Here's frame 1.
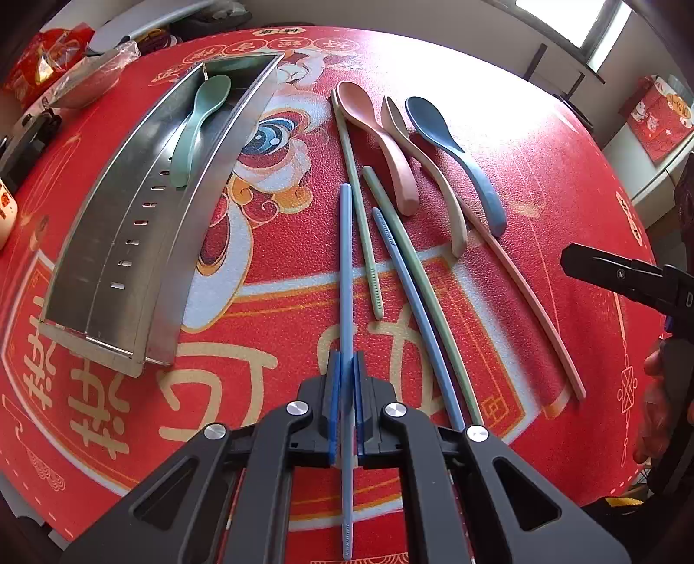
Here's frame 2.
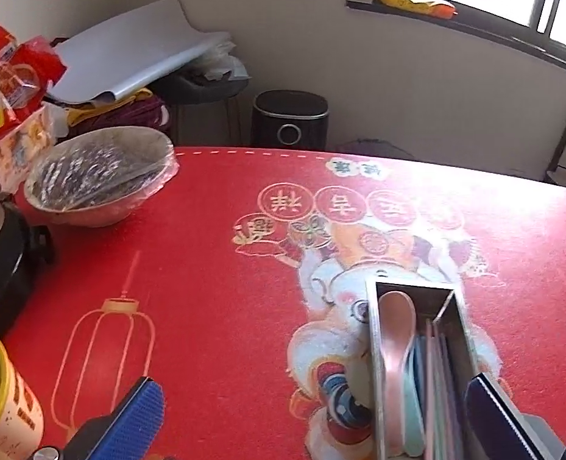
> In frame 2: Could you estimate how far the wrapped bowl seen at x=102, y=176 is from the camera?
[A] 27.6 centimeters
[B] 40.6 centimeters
B
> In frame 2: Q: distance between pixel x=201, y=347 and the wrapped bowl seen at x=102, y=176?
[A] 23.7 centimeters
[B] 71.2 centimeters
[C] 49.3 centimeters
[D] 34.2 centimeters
A
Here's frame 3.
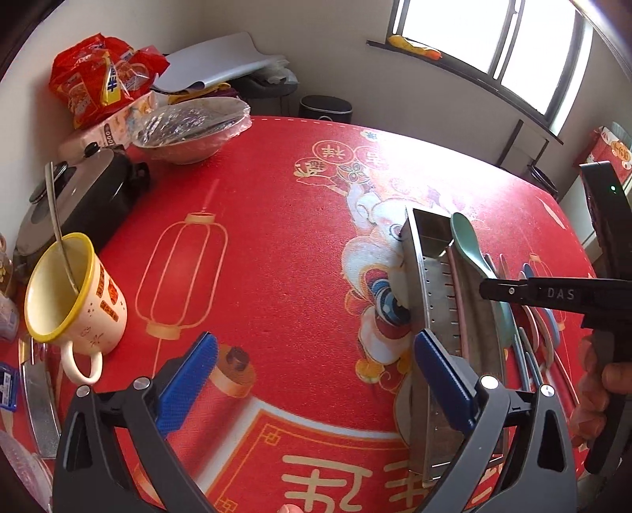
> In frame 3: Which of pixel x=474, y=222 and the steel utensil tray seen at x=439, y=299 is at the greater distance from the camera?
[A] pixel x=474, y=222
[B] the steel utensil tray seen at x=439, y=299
A
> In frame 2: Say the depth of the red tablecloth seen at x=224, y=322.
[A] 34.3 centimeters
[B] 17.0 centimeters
A
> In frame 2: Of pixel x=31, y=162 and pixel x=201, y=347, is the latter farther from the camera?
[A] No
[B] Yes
A
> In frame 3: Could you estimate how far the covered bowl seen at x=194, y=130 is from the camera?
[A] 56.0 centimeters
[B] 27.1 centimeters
B
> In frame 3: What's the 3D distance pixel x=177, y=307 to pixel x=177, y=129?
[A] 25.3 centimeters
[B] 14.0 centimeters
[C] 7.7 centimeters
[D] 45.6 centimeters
A
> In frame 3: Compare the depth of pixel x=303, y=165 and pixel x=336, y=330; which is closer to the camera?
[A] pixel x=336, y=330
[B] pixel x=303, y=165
A
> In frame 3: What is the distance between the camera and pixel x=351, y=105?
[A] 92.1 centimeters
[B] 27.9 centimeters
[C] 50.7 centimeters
A
